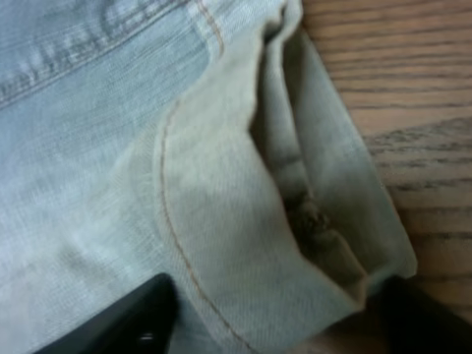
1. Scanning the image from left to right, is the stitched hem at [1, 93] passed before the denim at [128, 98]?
yes
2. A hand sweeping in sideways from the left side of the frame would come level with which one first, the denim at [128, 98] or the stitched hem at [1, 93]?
the stitched hem
